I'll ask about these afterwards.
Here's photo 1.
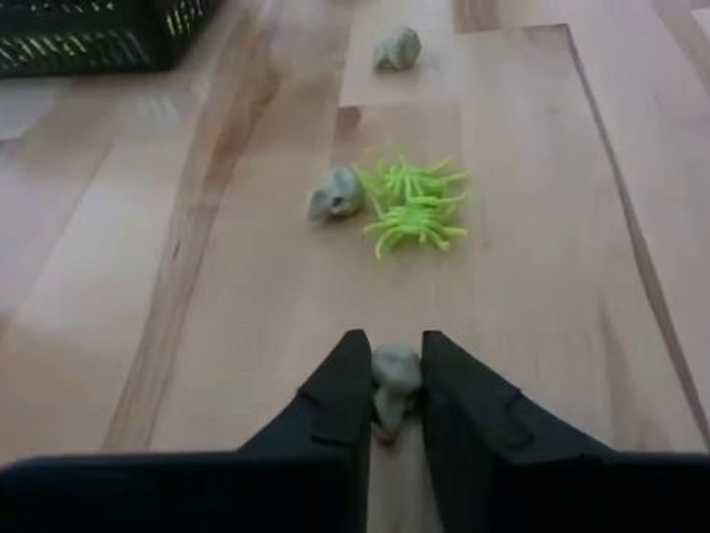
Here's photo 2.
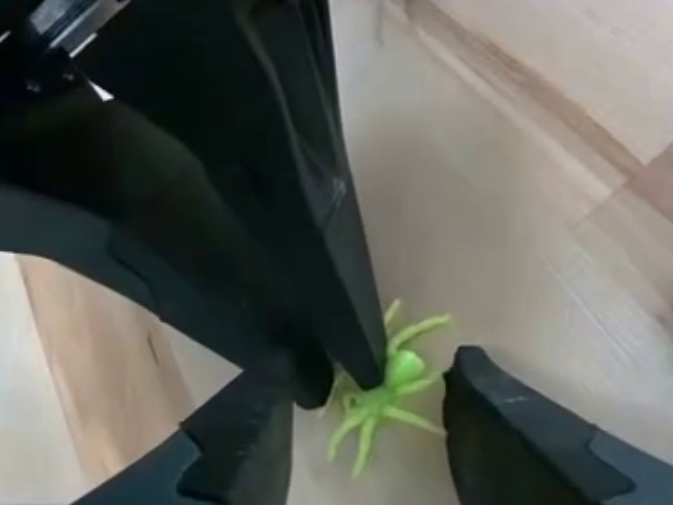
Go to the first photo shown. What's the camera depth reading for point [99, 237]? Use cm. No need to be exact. 15 centimeters
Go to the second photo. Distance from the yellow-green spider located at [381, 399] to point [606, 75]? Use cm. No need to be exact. 7 centimeters
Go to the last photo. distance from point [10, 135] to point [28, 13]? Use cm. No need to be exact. 2 centimeters
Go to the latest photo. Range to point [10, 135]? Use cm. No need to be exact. 9 centimeters
